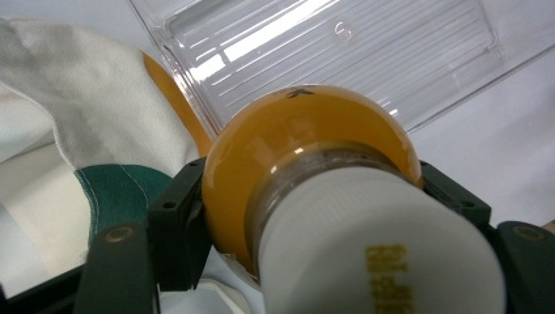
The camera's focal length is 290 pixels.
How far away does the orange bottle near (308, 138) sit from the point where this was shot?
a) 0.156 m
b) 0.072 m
b
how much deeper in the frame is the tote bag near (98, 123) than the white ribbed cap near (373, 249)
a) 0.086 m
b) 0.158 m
a
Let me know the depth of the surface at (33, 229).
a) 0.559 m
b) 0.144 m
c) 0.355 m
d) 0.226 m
d
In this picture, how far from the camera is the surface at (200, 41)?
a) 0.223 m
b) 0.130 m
a
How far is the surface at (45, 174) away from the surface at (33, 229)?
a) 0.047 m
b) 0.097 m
a
